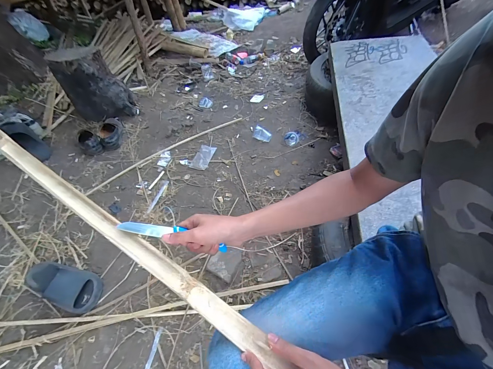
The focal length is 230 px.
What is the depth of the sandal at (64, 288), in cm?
77.5
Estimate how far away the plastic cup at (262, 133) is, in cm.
118.6
